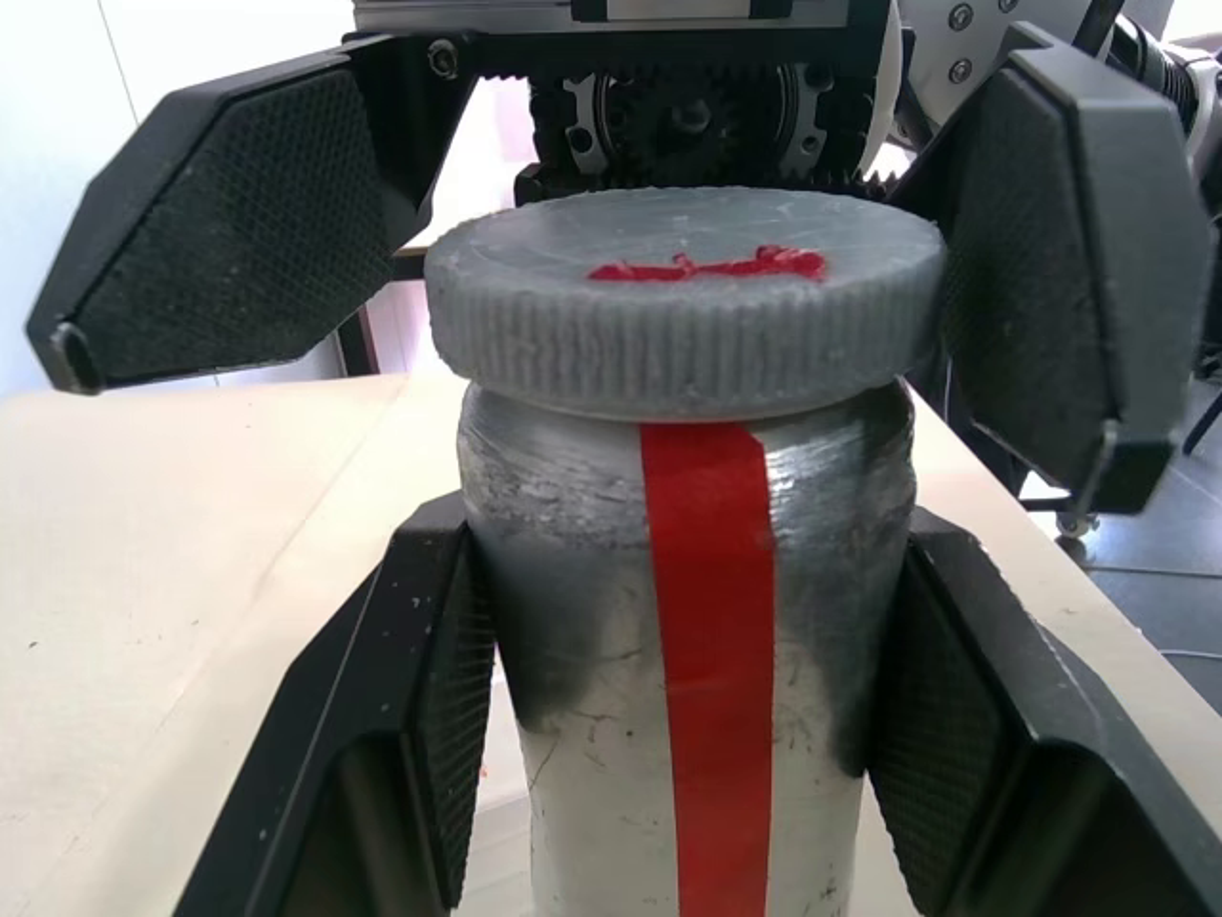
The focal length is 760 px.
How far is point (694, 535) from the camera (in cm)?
6.2
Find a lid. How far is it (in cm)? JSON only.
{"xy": [684, 304], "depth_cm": 5.6}
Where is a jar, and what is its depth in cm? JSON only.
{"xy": [688, 688], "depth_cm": 6.8}
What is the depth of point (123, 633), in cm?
36.5
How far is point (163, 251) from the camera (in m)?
0.063
